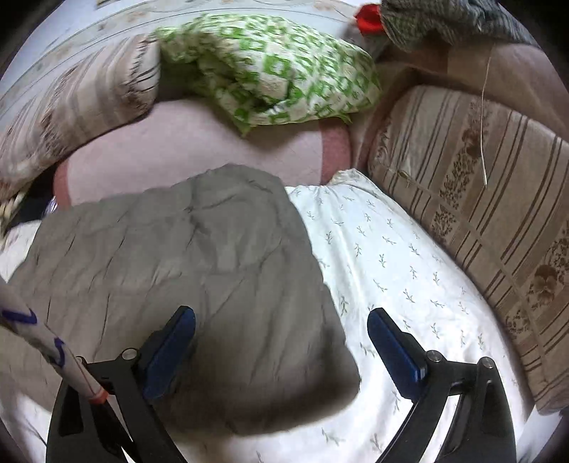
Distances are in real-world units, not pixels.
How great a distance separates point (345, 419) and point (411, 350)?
0.159 m

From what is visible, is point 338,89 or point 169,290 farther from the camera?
point 338,89

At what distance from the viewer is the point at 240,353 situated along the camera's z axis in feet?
0.454

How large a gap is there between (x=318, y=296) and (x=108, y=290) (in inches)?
7.34

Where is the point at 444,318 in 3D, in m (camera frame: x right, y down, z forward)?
(0.239, 0.107, 0.239)

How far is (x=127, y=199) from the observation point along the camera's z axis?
0.238 metres

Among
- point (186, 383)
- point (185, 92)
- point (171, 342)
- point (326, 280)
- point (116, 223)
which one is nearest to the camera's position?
point (171, 342)

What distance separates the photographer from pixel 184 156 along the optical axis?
0.400 meters

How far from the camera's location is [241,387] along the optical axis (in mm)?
121

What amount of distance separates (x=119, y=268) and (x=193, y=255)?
0.076m

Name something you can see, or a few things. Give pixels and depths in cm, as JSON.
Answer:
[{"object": "pink blanket", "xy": [178, 153], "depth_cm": 39.4}, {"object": "white cover", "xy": [409, 271], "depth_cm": 30.8}, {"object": "green-checked cushion", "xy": [277, 68], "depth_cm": 27.9}]

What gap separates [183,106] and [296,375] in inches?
21.44

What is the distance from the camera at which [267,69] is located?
10.93 inches

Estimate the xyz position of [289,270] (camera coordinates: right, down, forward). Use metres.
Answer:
(0.007, 0.022, 0.195)

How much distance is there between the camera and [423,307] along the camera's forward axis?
0.842 feet

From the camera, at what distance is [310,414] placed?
113 mm

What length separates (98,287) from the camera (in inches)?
5.65

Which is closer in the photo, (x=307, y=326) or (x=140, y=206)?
(x=307, y=326)
